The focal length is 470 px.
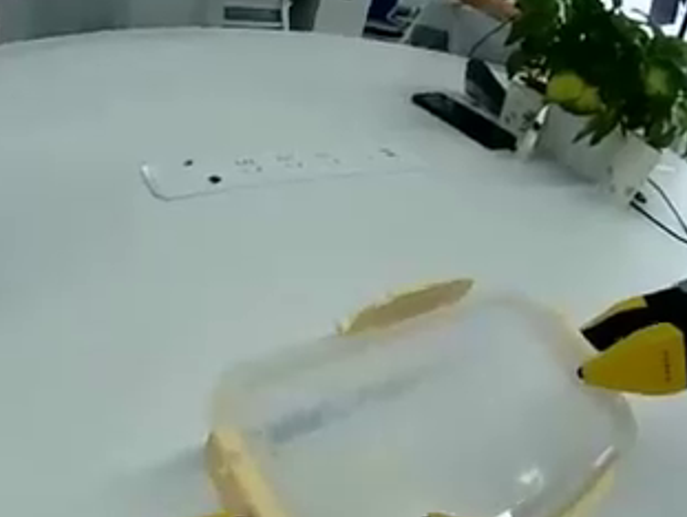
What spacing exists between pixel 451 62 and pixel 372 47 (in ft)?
0.842

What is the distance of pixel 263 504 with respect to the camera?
0.121 m

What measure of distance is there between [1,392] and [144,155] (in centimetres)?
25.6

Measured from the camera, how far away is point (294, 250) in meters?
0.328

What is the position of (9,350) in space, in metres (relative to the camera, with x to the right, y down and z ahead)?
(-0.179, 0.045, 0.201)

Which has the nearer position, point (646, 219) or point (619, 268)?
point (619, 268)

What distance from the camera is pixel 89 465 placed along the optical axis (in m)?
0.170

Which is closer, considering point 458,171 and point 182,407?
point 182,407

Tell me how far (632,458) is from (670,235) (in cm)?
53.9

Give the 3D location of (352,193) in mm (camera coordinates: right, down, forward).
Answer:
(8, -58, 415)

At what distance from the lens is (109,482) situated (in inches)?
6.59

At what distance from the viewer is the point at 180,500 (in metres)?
0.172

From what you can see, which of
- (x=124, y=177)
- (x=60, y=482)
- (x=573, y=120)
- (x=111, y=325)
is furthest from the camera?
(x=573, y=120)

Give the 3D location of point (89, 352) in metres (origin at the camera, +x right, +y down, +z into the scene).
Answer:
(-0.134, 0.047, 0.217)

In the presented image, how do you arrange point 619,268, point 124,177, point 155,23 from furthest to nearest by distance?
point 155,23
point 619,268
point 124,177

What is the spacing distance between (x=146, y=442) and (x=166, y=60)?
0.596m

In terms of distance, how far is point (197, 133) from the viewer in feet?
1.446

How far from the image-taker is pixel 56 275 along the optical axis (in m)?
0.251

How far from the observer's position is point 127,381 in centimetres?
21.1

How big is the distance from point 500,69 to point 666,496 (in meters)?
0.753

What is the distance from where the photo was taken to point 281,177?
405mm

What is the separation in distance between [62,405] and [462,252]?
1.041ft

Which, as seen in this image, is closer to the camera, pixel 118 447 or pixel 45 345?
pixel 118 447
